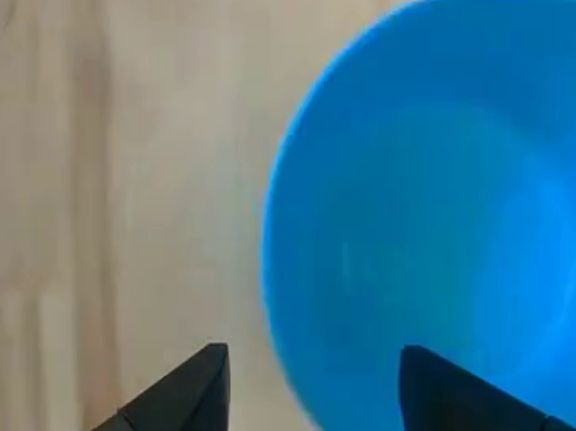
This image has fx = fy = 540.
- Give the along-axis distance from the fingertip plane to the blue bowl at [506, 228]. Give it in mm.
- approx. 67 millimeters
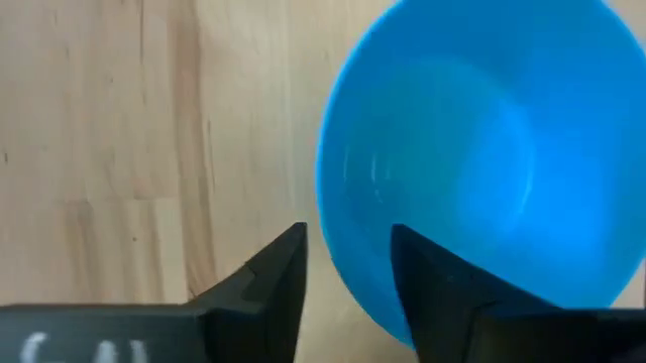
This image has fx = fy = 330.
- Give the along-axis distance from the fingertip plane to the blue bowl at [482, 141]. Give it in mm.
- approx. 42 millimeters
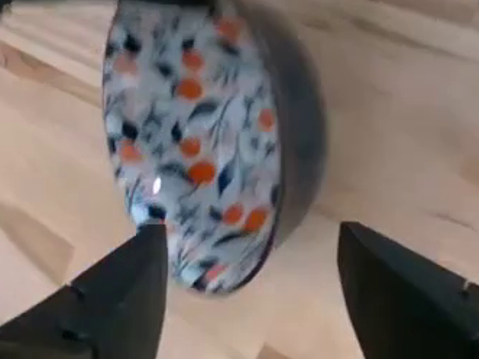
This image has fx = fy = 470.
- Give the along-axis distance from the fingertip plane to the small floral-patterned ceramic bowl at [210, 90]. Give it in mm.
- approx. 116 millimeters
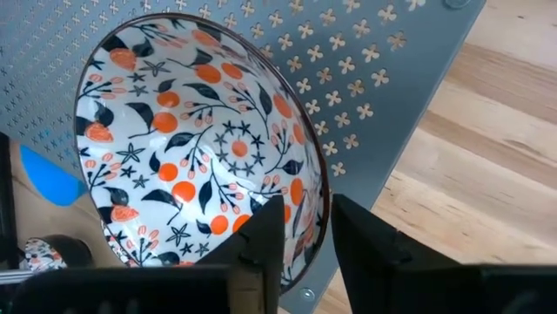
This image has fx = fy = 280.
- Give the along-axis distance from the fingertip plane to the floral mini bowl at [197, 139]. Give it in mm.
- approx. 48 millimeters
